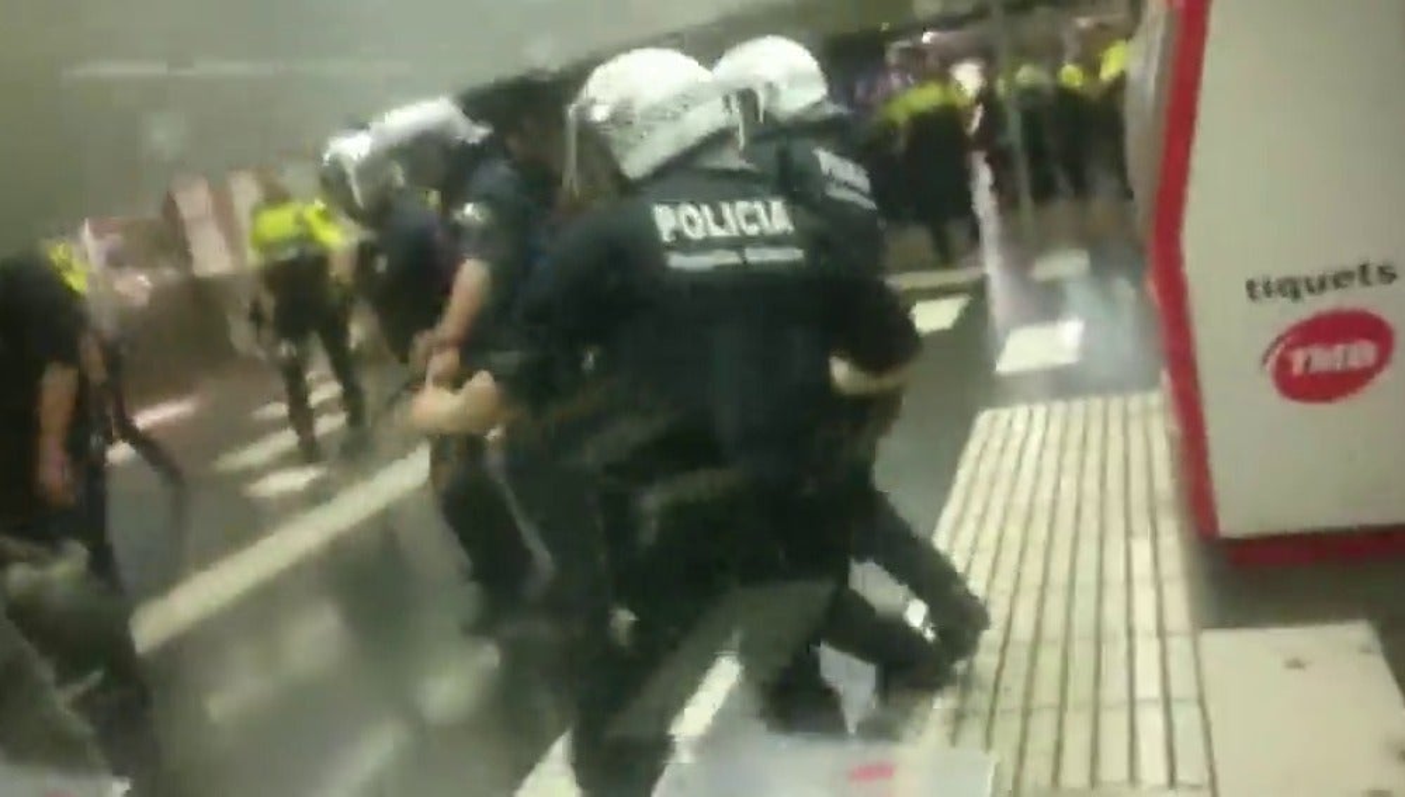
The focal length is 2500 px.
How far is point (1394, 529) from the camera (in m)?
6.239
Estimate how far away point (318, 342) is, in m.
4.527
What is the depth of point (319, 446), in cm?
457.7
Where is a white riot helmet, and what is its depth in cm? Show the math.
Position in the image: (647, 110)
Edge pixels: (568, 131), (721, 90)
Span in pixels = √((721 - 568)² + (131 - 90)²) = 158 px
Actual span ≈ 31.4 cm
Depth = focal length × actual span / span in pixels = 2500 × 31.4 / 158 = 496.8 cm
